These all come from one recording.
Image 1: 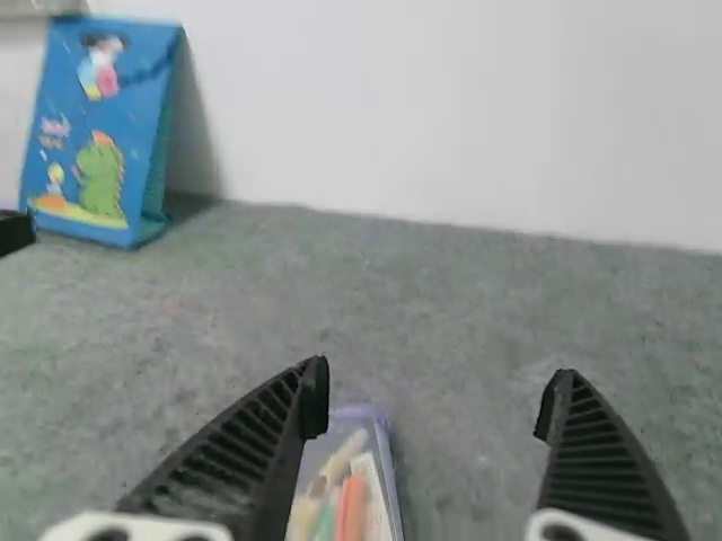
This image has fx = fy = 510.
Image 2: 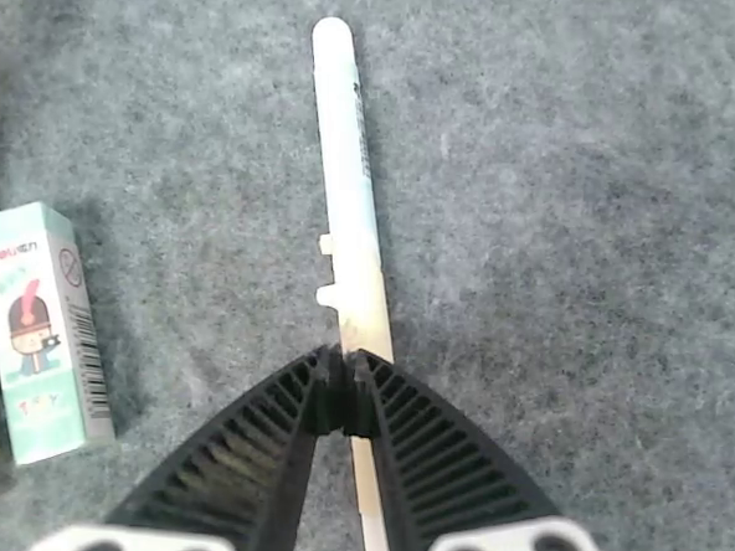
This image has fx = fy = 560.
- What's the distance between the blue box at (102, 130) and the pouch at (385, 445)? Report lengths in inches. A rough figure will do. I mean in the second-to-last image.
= 19
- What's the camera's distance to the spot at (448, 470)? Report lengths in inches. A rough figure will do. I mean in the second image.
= 4
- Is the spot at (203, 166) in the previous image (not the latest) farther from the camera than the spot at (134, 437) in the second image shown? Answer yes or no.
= yes
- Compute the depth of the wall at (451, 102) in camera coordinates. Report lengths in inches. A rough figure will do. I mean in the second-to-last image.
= 20
